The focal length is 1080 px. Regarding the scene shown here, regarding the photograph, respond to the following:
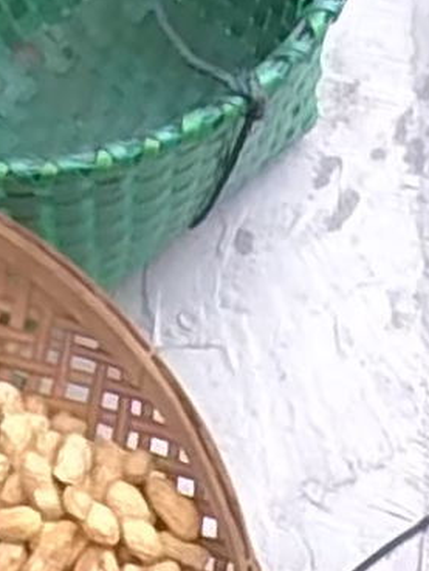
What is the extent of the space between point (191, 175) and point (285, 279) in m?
0.22

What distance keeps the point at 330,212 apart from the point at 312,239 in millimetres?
29

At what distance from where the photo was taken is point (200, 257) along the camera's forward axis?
907 millimetres

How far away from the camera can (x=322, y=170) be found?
0.95 m

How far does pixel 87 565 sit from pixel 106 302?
0.12 metres

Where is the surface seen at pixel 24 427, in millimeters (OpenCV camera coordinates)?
(-89, 67, 500)

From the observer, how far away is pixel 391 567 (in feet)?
2.59

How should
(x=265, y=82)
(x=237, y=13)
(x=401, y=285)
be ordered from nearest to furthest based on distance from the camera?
(x=265, y=82), (x=401, y=285), (x=237, y=13)

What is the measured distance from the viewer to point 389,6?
40.55 inches

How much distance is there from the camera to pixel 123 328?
0.50m

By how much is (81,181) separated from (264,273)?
0.30 meters

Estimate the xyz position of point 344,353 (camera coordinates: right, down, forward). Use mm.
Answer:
(103, 54, 868)

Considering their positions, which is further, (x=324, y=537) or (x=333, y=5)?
(x=324, y=537)

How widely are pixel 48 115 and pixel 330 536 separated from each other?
0.46 meters

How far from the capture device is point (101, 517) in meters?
0.48

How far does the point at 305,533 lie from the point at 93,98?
438 mm

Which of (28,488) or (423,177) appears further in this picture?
(423,177)

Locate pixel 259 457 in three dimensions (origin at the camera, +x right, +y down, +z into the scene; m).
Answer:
(0.034, 0.133, 0.838)

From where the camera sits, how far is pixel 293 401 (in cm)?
85.4

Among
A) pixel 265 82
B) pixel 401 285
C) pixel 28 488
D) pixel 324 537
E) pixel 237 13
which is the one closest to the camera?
pixel 28 488

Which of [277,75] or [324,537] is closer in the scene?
[277,75]

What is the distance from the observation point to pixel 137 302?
90.0cm

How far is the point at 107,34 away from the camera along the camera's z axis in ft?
3.30
